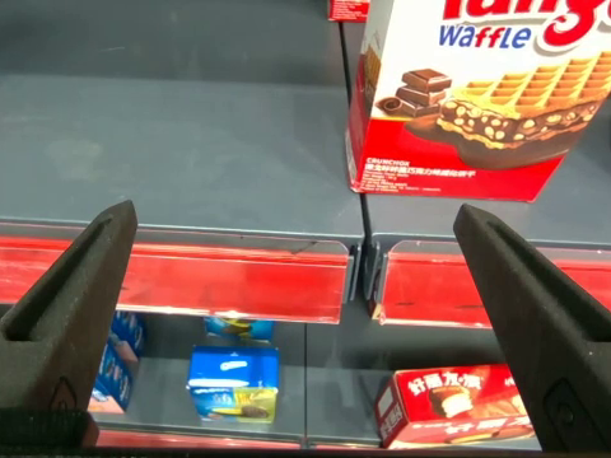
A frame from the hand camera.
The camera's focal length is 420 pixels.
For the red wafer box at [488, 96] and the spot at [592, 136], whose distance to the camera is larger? The spot at [592, 136] is the more distant one.
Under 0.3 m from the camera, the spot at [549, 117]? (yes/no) Yes.
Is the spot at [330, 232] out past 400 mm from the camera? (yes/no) No.
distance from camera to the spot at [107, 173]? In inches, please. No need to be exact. 9 in from the camera.
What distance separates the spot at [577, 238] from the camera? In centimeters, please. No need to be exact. Somewhere near 23 cm.
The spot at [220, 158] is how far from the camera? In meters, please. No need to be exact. I'd estimate 0.25 m.
